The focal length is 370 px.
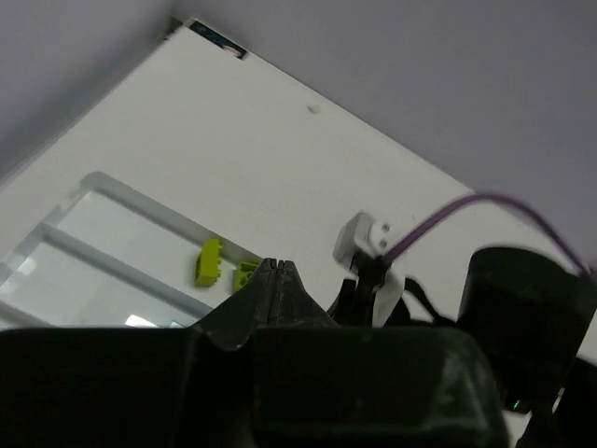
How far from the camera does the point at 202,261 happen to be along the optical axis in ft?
1.328

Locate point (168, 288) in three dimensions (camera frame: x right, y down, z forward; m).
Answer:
(-0.131, 0.065, 0.389)

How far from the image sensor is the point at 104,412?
29mm

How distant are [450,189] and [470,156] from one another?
0.248 ft

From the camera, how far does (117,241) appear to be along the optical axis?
406 millimetres

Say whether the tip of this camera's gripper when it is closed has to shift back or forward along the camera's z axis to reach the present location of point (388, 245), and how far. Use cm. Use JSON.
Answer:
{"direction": "forward", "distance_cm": 9.4}

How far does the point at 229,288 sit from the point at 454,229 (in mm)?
447

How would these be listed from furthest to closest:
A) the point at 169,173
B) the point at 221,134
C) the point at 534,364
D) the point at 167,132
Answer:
the point at 221,134 → the point at 167,132 → the point at 169,173 → the point at 534,364

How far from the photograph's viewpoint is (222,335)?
0.074m

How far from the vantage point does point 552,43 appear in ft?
1.759

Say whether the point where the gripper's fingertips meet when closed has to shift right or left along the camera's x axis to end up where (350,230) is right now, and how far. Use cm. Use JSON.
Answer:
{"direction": "right", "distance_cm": 4.5}

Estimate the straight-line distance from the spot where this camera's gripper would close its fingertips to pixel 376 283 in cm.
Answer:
11.3

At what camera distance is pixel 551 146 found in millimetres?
654

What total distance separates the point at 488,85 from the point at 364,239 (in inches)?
20.57

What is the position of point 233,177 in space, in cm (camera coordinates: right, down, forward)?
(-8.2, -7.0, 51.9)

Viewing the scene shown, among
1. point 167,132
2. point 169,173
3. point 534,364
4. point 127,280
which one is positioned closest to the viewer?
point 534,364

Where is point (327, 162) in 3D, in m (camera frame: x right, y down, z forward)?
(0.061, -0.109, 0.615)

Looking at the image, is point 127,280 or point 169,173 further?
point 169,173

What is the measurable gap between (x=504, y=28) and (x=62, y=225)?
25.71 inches

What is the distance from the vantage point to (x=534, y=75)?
0.575 meters

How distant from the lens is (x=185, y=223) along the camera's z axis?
445 mm

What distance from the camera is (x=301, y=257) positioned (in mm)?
501

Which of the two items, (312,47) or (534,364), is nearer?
(534,364)

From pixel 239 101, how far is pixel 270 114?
5.5cm

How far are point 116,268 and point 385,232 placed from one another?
29.0 centimetres

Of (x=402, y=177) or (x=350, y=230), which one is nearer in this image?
(x=350, y=230)

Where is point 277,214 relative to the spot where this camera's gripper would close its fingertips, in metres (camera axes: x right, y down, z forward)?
(-0.014, -0.036, 0.370)
